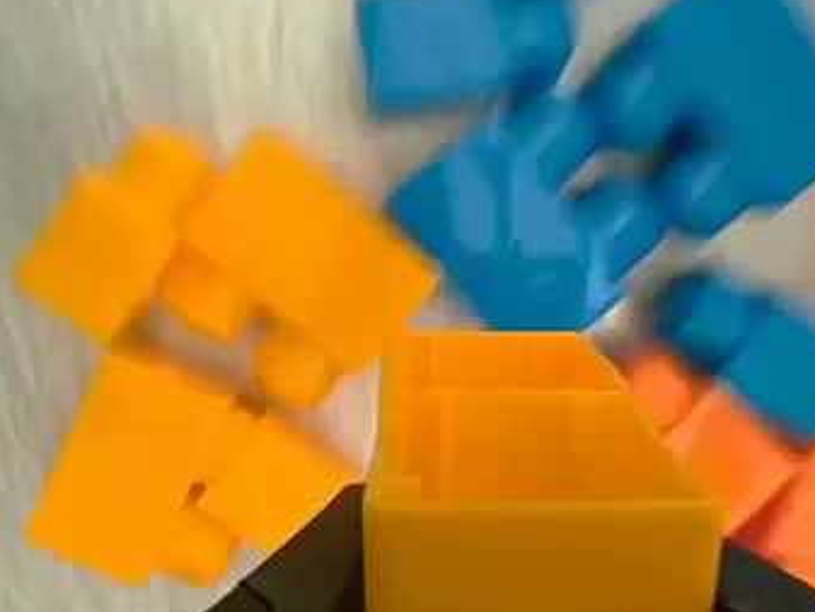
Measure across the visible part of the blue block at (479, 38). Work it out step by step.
Physical size ~ 5.6 cm
Edge pixels: (364, 56), (572, 24)
Size in pixels = sqrt((572 - 364)**2 + (56 - 24)**2) = 210 px
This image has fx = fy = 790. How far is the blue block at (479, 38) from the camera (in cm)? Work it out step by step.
Depth = focal length * physical size / size in pixels = 790 * 5.6 / 210 = 21.1 cm
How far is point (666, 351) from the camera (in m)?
0.232
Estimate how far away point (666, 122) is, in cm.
21.0
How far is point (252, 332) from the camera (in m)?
0.230
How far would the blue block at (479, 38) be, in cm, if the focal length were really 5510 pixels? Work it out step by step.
Depth = focal length * physical size / size in pixels = 5510 * 5.6 / 210 = 146.9 cm
